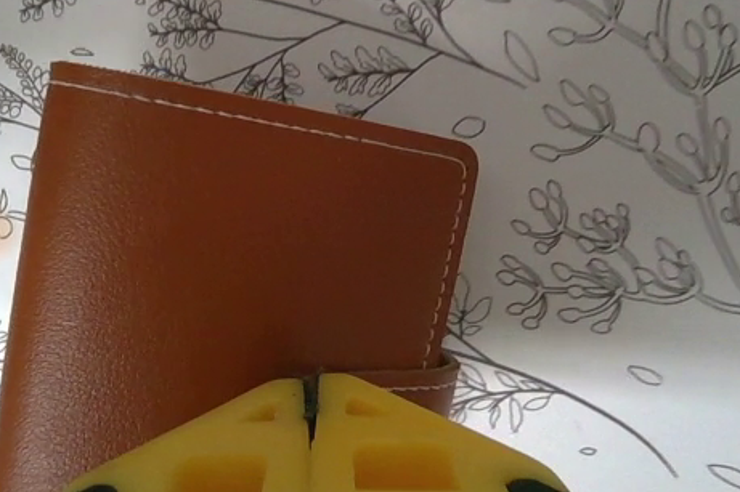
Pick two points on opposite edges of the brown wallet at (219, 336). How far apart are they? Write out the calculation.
Physical size ≈ 7.7 cm
Endpoints: (13, 307), (457, 371)
Size in pixels = √((457 − 13)² + (371 − 307)²) = 449 px
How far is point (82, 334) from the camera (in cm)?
9.5
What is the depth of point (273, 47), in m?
0.13
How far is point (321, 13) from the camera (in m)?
0.13
